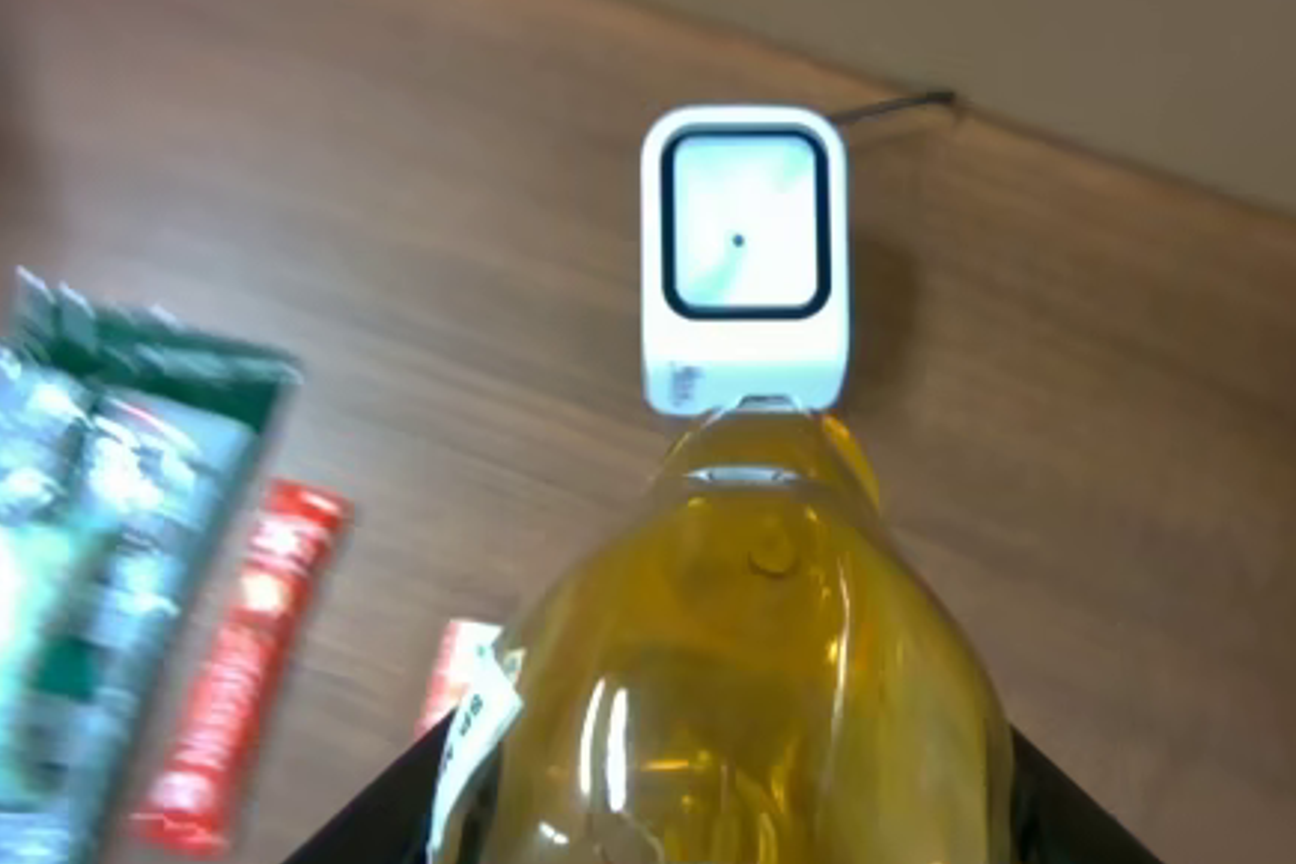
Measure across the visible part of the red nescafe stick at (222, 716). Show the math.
Real size: about 15.7 cm
Edge pixels: (175, 846), (308, 486)
Size in the image = sqrt((308 - 175)^2 + (846 - 486)^2) = 384 px
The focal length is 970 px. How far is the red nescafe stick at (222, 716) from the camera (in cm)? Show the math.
Depth = focal length * real size / size in the image = 970 * 15.7 / 384 = 39.7 cm
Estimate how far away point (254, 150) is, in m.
0.514
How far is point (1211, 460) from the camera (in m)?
0.472
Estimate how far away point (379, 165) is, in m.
0.514
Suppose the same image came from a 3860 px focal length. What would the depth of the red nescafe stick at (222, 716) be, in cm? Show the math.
Depth = focal length * real size / size in the image = 3860 * 15.7 / 384 = 157.8 cm
